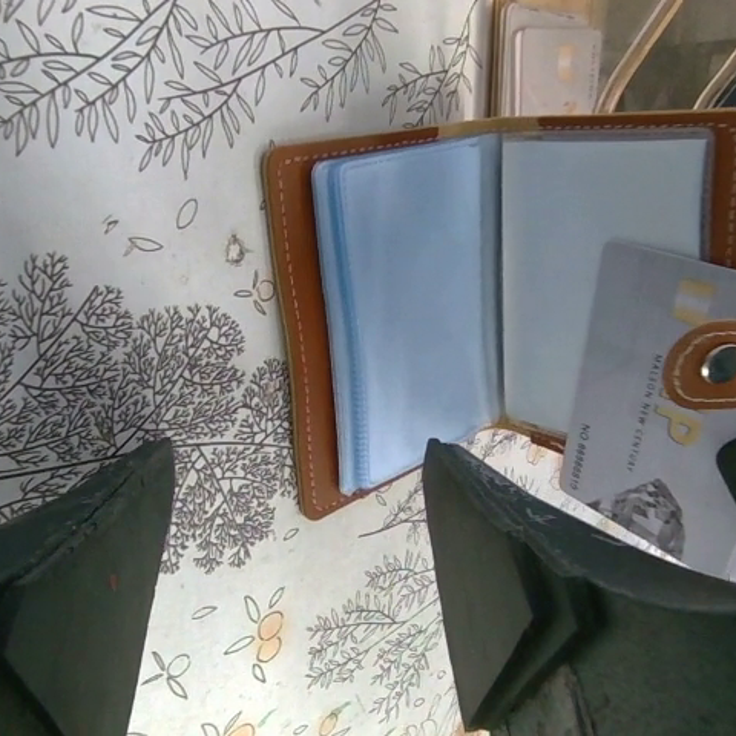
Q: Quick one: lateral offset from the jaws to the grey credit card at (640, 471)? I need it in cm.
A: 9.7 centimetres right.
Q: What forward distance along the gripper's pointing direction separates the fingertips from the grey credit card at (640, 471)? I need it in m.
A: Approx. 0.019 metres.
